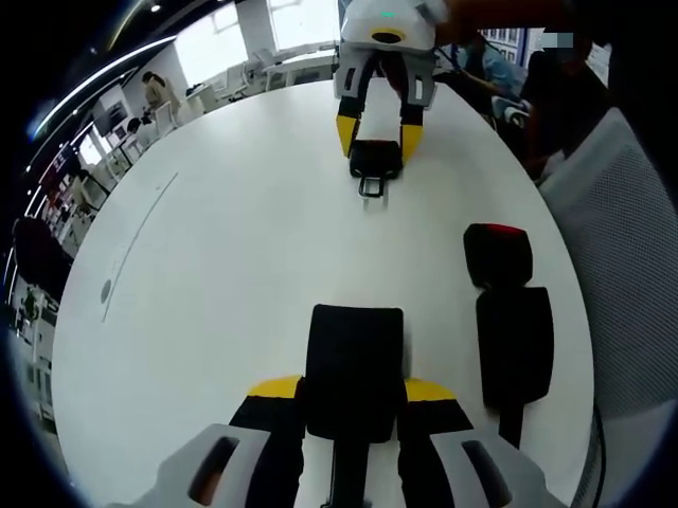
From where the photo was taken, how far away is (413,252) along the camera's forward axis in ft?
0.561

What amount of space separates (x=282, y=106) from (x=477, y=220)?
462mm

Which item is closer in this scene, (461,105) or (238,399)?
(238,399)

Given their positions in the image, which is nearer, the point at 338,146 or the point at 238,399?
the point at 238,399

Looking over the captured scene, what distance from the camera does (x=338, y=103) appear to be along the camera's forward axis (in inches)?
13.91

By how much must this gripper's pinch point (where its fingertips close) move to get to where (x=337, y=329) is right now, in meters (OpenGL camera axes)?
(-0.010, 0.029, 0.005)

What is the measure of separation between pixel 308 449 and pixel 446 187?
25.4 cm

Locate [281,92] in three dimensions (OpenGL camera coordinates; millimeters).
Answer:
(-193, 499, -463)

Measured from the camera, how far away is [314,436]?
0.371 feet

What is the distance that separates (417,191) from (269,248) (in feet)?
0.488

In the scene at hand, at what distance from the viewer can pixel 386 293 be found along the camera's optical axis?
0.157 metres

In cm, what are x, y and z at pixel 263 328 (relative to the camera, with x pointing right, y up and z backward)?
(-6.3, -4.2, -15.1)

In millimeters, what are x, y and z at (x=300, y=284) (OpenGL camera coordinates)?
(-37, -10, -166)

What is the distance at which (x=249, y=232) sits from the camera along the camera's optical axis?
0.643 ft

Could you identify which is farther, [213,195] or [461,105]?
[461,105]

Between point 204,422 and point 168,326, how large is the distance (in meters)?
0.095

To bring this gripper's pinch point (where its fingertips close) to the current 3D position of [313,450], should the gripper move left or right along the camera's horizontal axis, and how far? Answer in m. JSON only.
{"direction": "left", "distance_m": 0.027}

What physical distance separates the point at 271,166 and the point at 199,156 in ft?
0.693

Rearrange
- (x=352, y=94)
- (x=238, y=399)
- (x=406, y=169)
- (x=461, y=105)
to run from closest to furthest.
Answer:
(x=238, y=399), (x=352, y=94), (x=406, y=169), (x=461, y=105)

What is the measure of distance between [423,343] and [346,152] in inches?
8.02

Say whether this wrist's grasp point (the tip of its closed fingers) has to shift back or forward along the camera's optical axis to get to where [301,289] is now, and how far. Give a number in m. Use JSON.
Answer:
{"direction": "forward", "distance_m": 0.048}

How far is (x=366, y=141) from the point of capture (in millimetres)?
215

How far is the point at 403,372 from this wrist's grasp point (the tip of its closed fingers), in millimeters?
34

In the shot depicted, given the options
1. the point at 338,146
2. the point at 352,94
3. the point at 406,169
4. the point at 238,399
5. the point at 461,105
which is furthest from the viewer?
the point at 461,105

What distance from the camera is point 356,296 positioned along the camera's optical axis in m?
0.157

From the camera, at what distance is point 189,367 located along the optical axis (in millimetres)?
137

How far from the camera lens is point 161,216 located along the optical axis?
235mm
